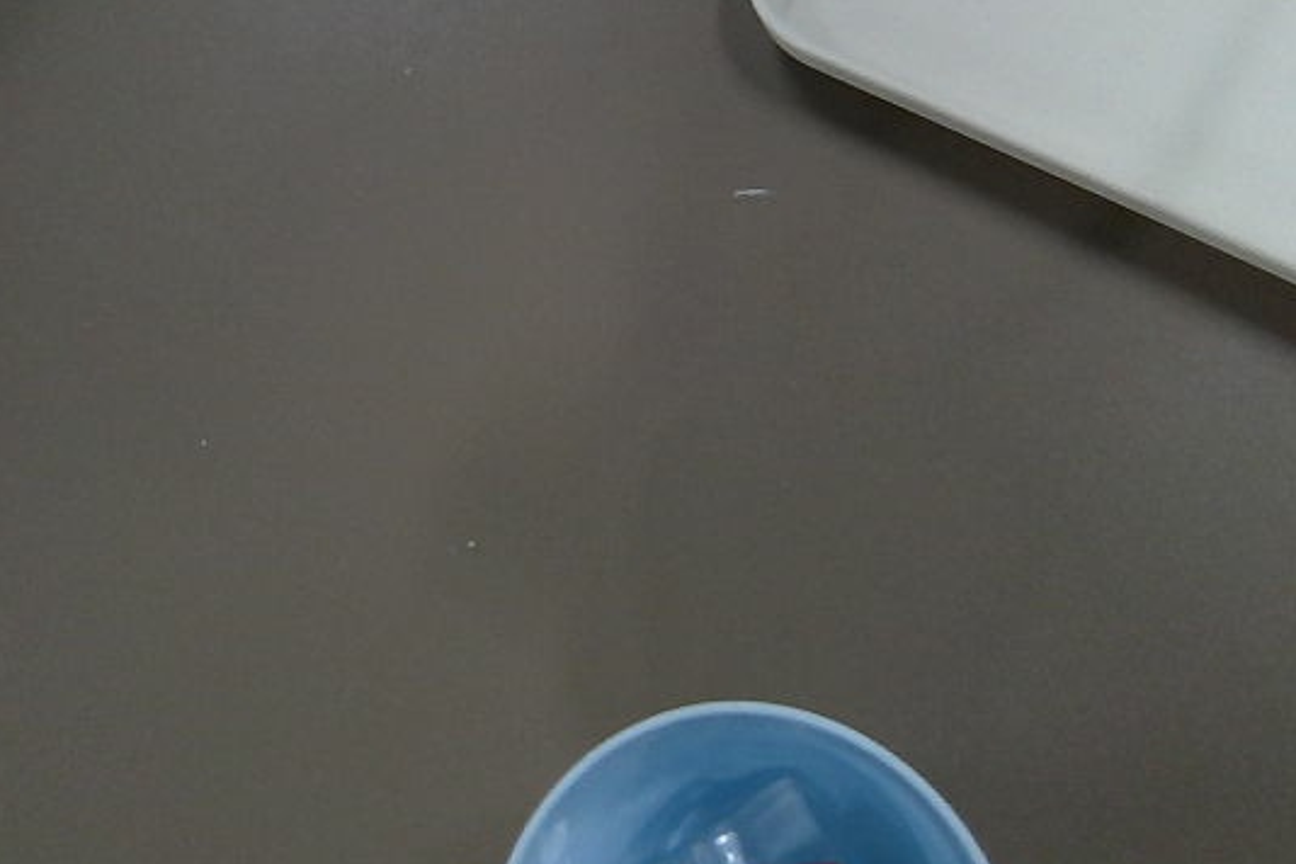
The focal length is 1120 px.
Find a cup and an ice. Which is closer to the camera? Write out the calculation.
Cup: at (595, 811), depth ≈ 18.4 cm
Ice: at (741, 826), depth ≈ 20.5 cm
Compare the depths: 18.4 < 20.5
Closer: cup
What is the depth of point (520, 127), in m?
0.32
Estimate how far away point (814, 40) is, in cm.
30.3
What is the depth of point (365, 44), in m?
0.34
